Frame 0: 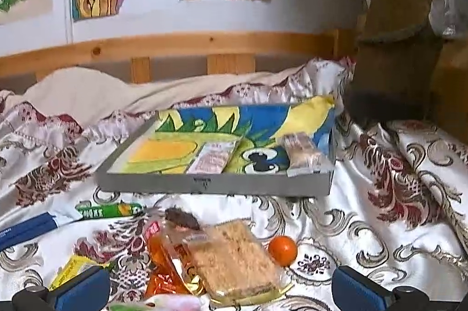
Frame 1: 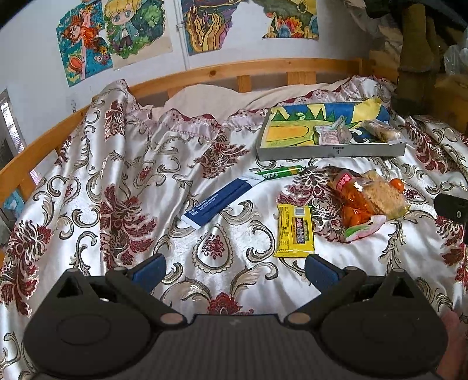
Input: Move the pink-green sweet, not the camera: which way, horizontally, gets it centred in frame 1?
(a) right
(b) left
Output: b
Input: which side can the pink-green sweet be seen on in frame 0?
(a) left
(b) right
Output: a
